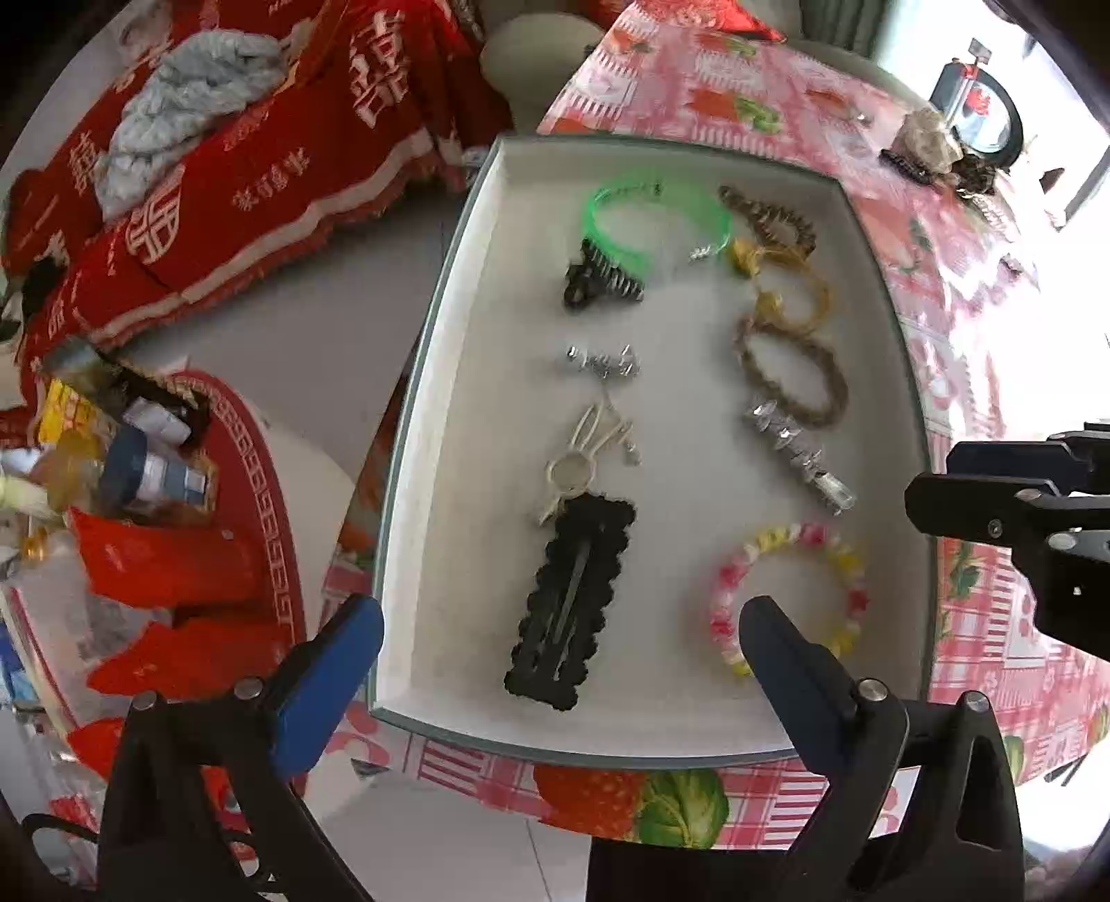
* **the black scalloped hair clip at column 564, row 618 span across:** 2.6 centimetres.
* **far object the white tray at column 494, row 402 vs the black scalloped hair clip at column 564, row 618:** The white tray.
